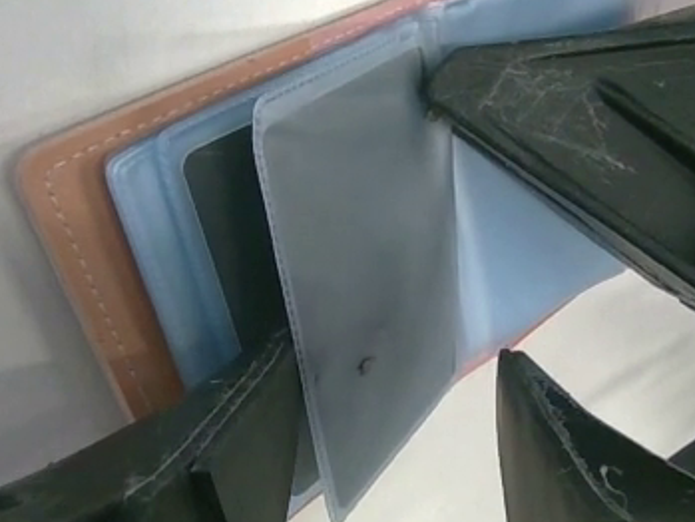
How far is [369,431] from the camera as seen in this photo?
176 mm

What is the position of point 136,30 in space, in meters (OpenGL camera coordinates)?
(-0.034, 0.038, -0.131)

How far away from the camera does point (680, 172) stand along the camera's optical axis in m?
0.160

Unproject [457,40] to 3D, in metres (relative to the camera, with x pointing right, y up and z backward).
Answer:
(0.024, 0.048, -0.170)

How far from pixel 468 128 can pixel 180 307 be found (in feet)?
0.226

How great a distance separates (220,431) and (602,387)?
0.212 meters

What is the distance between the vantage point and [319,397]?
0.158 meters

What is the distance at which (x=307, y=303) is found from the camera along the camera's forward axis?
150 millimetres

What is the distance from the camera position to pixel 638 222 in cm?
16.1

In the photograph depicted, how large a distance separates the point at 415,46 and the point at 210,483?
10.6 cm

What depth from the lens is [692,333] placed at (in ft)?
1.045

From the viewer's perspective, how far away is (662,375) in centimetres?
31.1

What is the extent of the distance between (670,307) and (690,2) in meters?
0.117

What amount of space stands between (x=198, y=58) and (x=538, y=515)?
97mm

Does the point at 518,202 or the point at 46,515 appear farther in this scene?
the point at 518,202

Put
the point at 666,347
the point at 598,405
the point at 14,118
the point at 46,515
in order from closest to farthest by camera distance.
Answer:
the point at 46,515 < the point at 14,118 < the point at 598,405 < the point at 666,347

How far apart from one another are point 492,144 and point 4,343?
99mm

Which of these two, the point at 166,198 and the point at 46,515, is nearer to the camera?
the point at 46,515

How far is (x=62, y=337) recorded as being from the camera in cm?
13.8

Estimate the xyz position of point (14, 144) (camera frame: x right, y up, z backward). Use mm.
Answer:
(-51, 18, -125)

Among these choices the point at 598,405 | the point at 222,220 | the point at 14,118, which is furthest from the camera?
the point at 598,405

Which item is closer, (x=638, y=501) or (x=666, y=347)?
(x=638, y=501)

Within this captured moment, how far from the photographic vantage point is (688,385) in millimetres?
333
